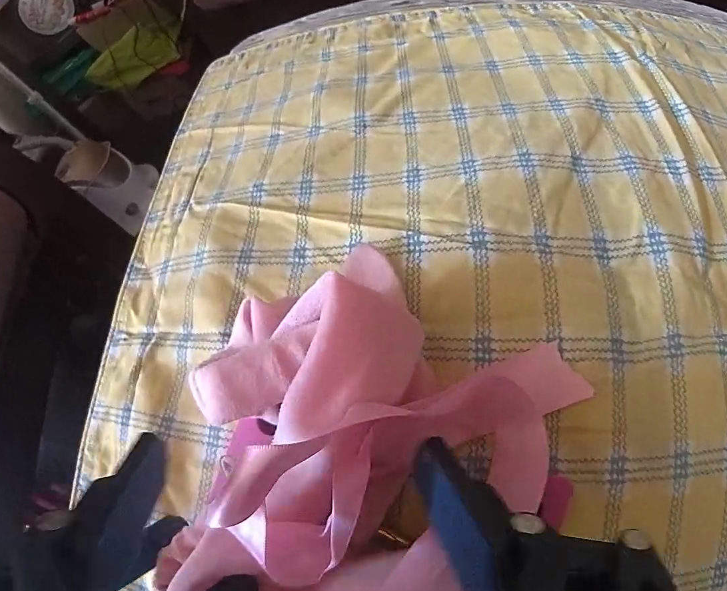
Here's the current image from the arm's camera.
Depth estimate for the spot at pixel column 100, row 165, please.
I'd estimate 77.8 cm.

dist the spot at pixel column 630, row 208 to the spot at pixel column 474, row 402?
roughly 12.1 cm

What is the depth value of the spot at pixel column 599, row 259?
Around 15.6 cm.

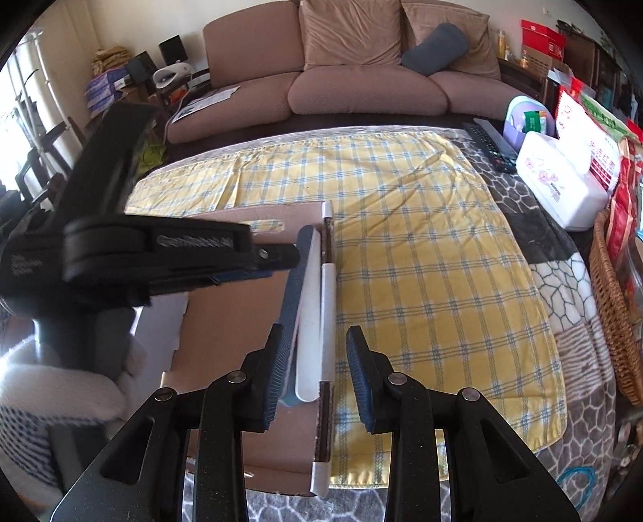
Depth estimate for the spot at pixel column 440, row 371, please.
I'd estimate 18.3 cm.

dist the spot at pixel column 452, row 171 to the spot at pixel column 392, row 331?
roughly 28.0 cm

What is the depth value of the spot at pixel column 306, row 384?
Around 17.5 cm.

